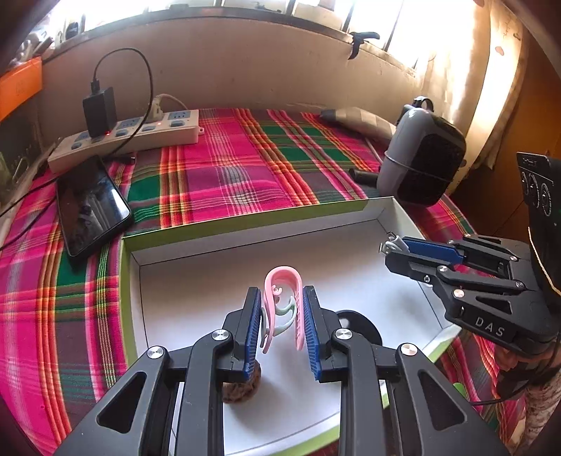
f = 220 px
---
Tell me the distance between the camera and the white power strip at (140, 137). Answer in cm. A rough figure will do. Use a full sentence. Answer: From where the picture was taken, the white power strip at (140, 137) is about 22 centimeters away.
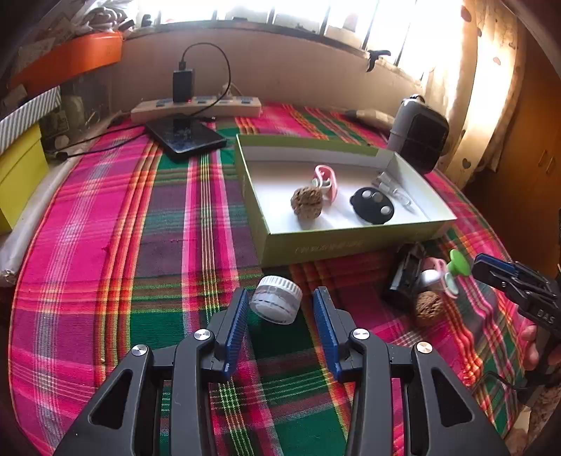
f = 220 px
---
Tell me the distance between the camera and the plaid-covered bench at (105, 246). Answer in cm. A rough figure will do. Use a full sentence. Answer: The plaid-covered bench at (105, 246) has a depth from the camera of 13 centimeters.
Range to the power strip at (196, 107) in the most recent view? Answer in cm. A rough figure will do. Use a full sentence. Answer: The photo places the power strip at (196, 107) in the most recent view at a depth of 32 centimeters.
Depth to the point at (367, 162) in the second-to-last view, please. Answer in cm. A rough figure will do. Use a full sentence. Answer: Relative to the camera, the point at (367, 162) in the second-to-last view sits at a depth of 33 centimeters.
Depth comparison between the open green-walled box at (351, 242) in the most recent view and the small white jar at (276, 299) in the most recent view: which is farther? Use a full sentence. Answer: Between the open green-walled box at (351, 242) in the most recent view and the small white jar at (276, 299) in the most recent view, the object deeper in the scene is the open green-walled box.
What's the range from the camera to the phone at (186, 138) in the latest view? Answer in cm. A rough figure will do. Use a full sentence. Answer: In camera coordinates, the phone at (186, 138) in the latest view has a depth of 24 centimeters.
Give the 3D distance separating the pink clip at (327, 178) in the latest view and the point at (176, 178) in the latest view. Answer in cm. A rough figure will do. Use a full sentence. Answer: As the crow flies, the pink clip at (327, 178) in the latest view to the point at (176, 178) in the latest view is 16 centimeters.
